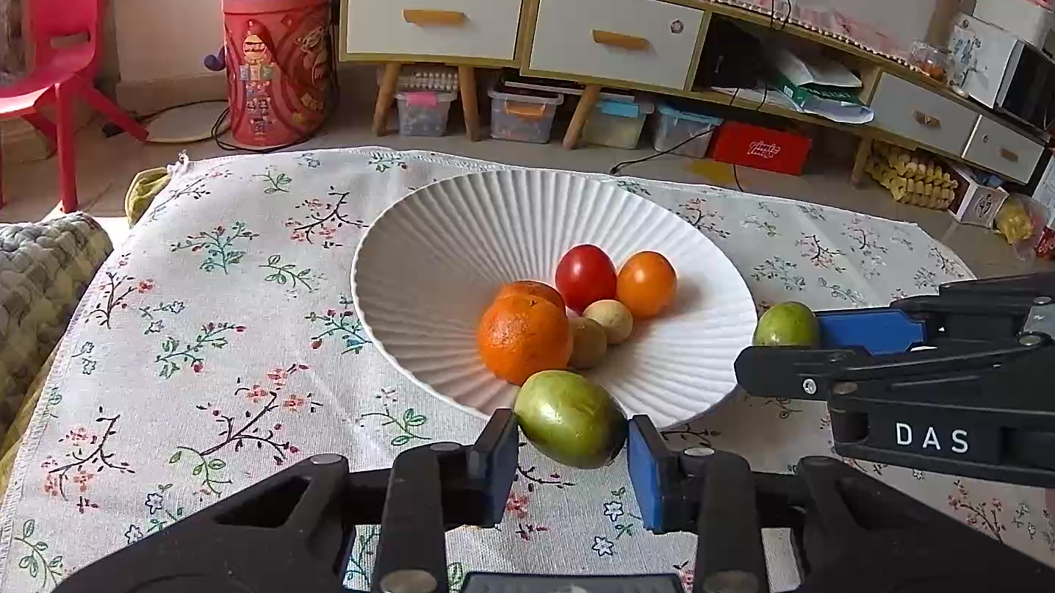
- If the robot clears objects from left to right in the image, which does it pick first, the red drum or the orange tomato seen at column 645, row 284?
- The red drum
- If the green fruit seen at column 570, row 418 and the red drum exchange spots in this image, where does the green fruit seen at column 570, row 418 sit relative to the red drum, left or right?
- Left
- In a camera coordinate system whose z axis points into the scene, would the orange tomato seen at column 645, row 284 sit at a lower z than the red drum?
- Yes
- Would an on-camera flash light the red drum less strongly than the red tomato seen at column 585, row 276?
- Yes
